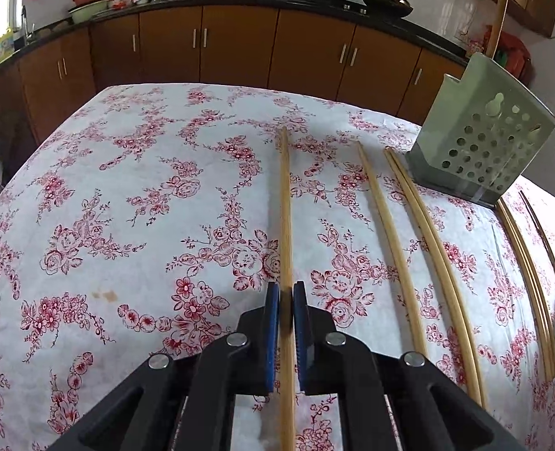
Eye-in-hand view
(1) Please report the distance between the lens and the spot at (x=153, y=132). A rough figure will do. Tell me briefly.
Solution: Measured from the camera, the spot at (x=153, y=132) is 21 centimetres away.
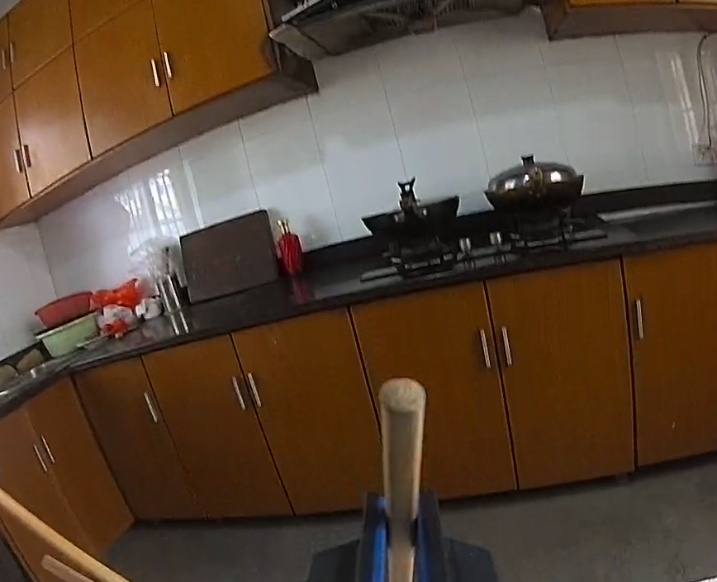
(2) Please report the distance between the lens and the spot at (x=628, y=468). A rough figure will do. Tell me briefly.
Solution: Measured from the camera, the spot at (x=628, y=468) is 132 centimetres away.
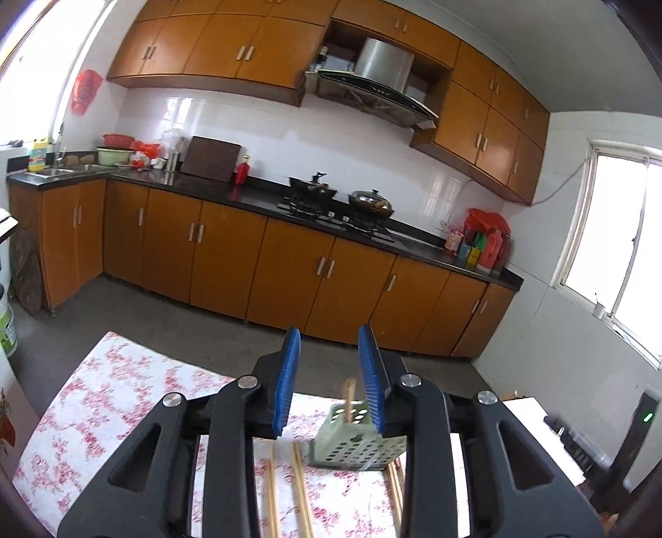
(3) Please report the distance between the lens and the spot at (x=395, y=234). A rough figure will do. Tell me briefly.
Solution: Measured from the camera, the spot at (x=395, y=234) is 193 centimetres away.
